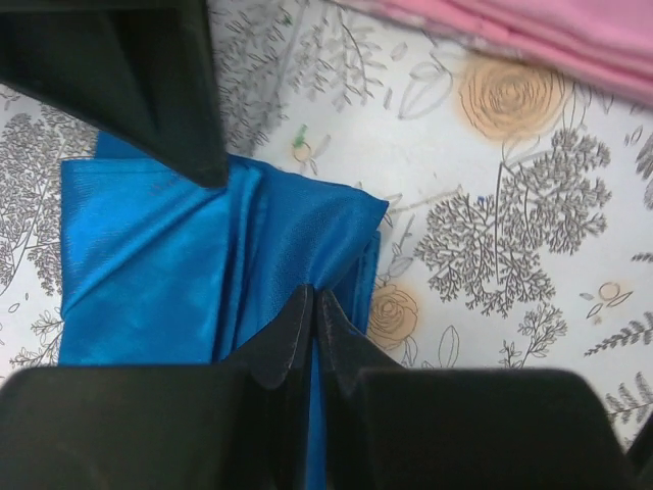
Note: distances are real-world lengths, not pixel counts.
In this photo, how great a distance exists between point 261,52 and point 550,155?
12.8 cm

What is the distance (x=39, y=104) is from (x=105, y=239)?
0.08 meters

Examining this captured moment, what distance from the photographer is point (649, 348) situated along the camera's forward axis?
6.34 inches

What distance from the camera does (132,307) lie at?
189 mm

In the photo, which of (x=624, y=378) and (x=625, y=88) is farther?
(x=624, y=378)

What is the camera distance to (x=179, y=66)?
12.7 centimetres

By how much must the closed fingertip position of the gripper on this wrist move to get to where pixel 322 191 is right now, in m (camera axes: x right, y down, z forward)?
(0.003, -0.041, 0.015)

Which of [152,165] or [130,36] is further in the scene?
[152,165]

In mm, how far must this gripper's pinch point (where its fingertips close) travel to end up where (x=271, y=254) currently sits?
30

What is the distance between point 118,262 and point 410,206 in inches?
5.29

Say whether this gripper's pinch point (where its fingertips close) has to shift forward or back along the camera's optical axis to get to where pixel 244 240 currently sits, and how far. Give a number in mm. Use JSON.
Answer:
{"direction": "forward", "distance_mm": 28}

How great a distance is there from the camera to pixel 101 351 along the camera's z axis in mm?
192

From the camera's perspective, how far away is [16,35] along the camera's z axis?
0.367 feet

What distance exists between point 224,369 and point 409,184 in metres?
0.15

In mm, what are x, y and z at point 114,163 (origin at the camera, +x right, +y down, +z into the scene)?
(-92, -38, 180)

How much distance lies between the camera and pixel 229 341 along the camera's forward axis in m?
0.18

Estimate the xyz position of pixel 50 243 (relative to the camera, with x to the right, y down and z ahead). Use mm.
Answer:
(-139, -3, 206)

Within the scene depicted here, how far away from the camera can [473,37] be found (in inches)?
5.97

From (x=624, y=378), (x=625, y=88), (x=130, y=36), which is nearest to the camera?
(x=130, y=36)

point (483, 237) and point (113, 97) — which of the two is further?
point (483, 237)

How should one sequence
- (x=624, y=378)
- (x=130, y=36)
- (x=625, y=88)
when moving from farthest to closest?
1. (x=624, y=378)
2. (x=625, y=88)
3. (x=130, y=36)

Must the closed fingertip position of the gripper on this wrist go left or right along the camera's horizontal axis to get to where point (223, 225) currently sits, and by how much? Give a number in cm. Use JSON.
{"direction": "left", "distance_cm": 4.1}

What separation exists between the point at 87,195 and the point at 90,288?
43mm

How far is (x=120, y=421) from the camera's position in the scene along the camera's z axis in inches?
1.19

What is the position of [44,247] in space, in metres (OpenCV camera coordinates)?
(-0.143, -0.001, 0.207)

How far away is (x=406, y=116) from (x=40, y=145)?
0.18m

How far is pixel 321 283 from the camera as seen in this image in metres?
0.15
